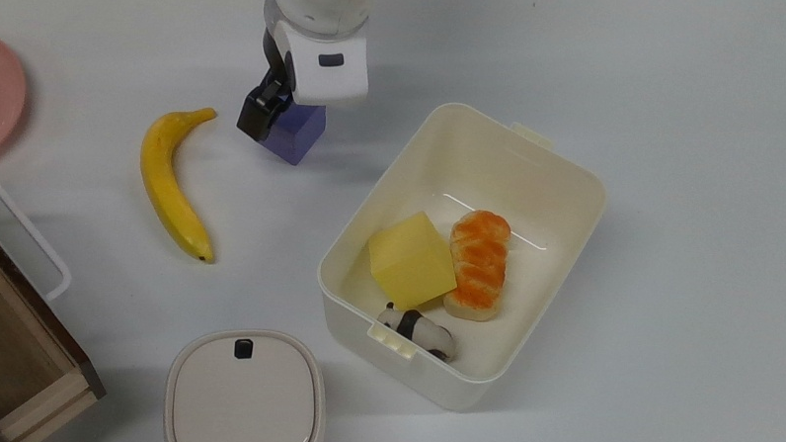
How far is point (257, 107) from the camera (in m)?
0.824
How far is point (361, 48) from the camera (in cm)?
74.2
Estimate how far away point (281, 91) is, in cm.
83.3
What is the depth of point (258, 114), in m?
0.832
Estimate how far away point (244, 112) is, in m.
0.842
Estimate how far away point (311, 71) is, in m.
0.730
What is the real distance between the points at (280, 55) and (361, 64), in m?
0.088
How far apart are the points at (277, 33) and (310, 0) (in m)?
0.063
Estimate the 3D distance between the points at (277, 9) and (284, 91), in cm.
12.0
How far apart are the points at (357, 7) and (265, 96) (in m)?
0.155
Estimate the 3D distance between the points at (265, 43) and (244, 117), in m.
0.078
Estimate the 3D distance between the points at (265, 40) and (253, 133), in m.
0.100
